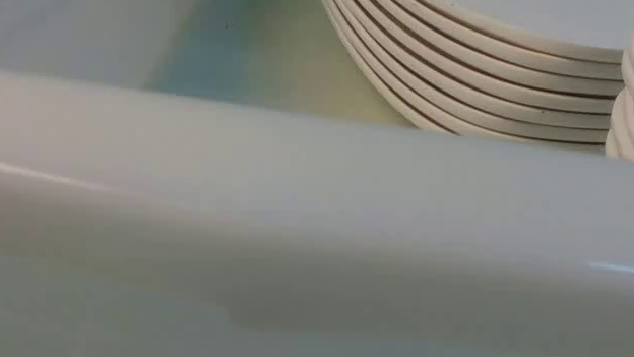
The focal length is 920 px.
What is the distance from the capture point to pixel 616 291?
103 mm

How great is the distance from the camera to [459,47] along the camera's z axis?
0.326 meters

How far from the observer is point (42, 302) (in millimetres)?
157

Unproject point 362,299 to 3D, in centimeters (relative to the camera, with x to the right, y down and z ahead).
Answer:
(0.5, 1.5, 11.0)

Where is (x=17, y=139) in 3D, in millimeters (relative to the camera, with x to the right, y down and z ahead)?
(-37, -5, 120)

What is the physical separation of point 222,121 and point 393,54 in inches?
9.26

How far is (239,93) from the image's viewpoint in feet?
1.382

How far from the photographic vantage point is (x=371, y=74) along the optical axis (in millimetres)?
375

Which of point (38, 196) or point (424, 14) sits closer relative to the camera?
point (38, 196)

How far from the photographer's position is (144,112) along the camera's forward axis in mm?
125

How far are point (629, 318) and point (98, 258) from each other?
6.5 cm

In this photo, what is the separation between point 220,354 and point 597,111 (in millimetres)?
202

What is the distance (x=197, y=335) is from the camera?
15.4 centimetres

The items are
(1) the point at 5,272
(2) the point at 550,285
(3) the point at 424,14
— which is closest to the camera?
(2) the point at 550,285

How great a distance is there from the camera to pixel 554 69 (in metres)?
0.313

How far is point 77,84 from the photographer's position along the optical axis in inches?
5.09

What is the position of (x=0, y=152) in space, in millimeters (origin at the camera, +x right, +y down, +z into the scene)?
(-39, -3, 118)

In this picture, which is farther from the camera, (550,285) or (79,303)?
(79,303)

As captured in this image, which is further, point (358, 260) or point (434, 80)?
point (434, 80)

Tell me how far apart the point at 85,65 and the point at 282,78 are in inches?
4.78

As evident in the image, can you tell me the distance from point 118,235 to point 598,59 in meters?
0.228

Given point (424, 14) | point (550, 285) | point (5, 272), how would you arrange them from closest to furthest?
point (550, 285) → point (5, 272) → point (424, 14)
